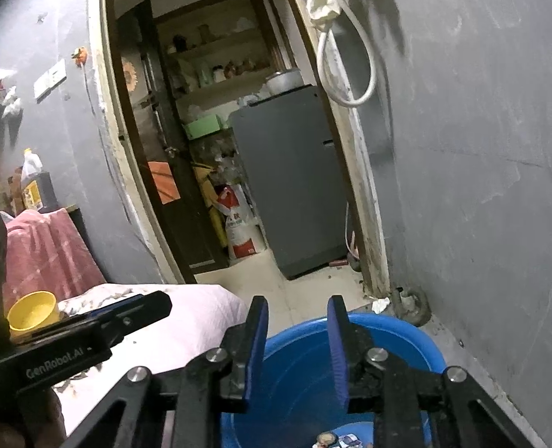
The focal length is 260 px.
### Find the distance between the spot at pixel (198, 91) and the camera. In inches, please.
around 72 in

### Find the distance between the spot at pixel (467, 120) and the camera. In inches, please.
around 16 in

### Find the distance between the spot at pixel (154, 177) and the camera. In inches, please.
around 59 in

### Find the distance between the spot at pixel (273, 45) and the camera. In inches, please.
around 67 in

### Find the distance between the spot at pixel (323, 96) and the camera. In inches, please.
around 32 in

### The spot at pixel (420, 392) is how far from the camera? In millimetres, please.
around 60 mm

